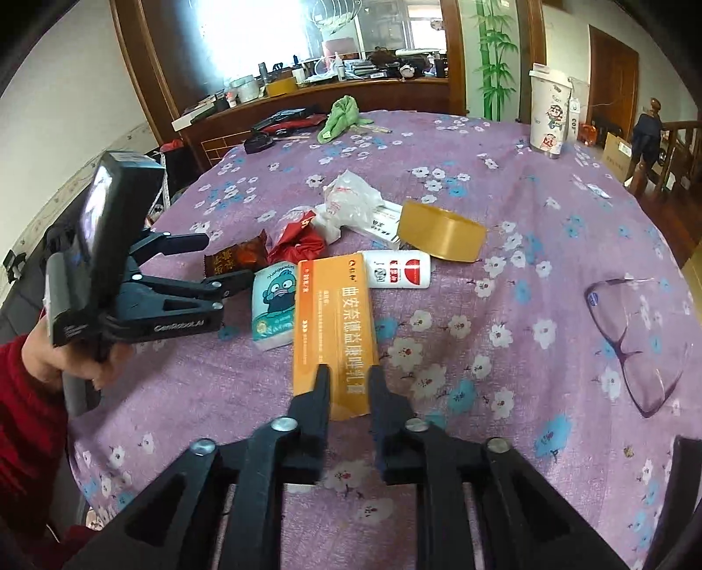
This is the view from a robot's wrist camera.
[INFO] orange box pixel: x=336, y=324
